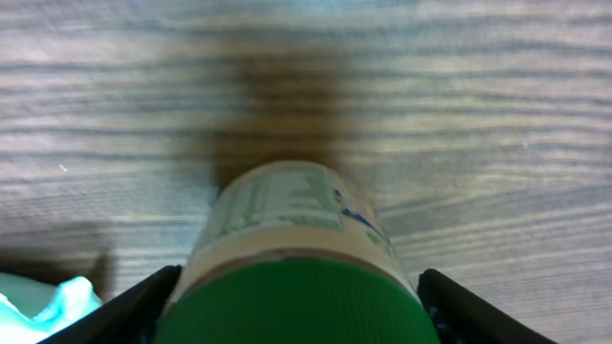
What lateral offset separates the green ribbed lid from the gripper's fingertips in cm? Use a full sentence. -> Measured left/right from the fingertips, the green ribbed lid sits 0.3 cm to the right.
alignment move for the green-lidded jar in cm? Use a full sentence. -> In the wrist camera view, aligning the jaws with the green-lidded jar takes a move of 0.2 cm to the left and 2.6 cm up.
